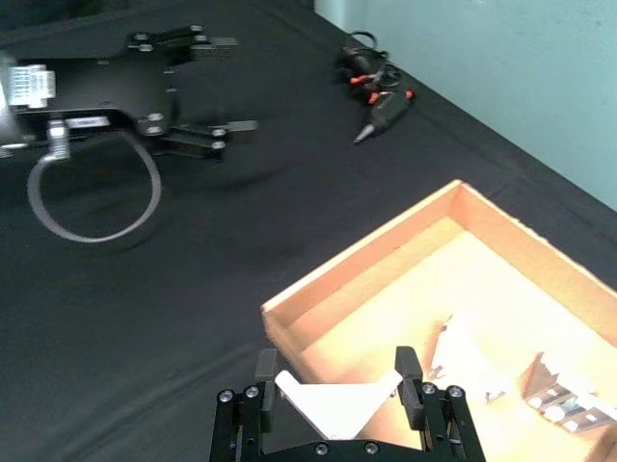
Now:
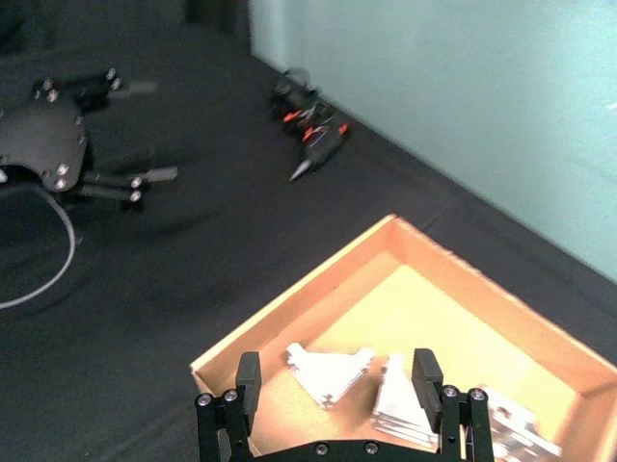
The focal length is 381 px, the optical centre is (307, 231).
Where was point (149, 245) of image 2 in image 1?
[220, 197]
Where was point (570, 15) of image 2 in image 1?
out of view
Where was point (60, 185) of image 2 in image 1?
[152, 130]
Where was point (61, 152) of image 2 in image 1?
[153, 100]
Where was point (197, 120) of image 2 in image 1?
[263, 80]
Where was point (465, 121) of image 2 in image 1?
[537, 90]
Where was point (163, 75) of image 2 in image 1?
[231, 35]
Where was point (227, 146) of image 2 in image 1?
[292, 107]
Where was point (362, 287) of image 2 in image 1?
[423, 249]
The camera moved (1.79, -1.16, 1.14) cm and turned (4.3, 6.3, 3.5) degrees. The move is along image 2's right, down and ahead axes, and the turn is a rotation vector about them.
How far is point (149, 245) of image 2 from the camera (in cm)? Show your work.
In image 1: (220, 197)
Lens distortion: small
Corrected for the turn = (220, 197) rotated by (-4.3, -6.3, -3.5) degrees = (174, 232)
Shift in x = 174 − 149 = 25 px
Pixels from centre = 174 − 307 = -133 px
Depth = (focal length × move right − pixels from centre × move ahead) / shift = (381 × 1.79 − (-133) × 1.14) / 25 = (681.99 − (-151.62)) / 25 = 833.61 / 25 = 33.3 cm
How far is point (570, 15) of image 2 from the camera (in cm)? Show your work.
In image 1: out of view, so can't triangulate
Depth ≈ 50.1 cm
